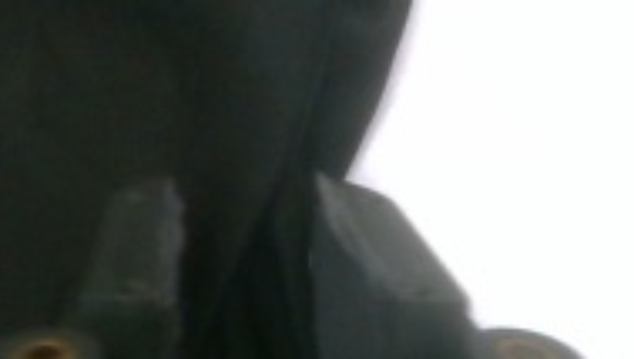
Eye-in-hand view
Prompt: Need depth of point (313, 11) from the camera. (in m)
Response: 0.119

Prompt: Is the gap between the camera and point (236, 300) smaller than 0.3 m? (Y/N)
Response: Y.

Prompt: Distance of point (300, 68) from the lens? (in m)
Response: 0.119

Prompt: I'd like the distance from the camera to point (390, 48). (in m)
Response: 0.121

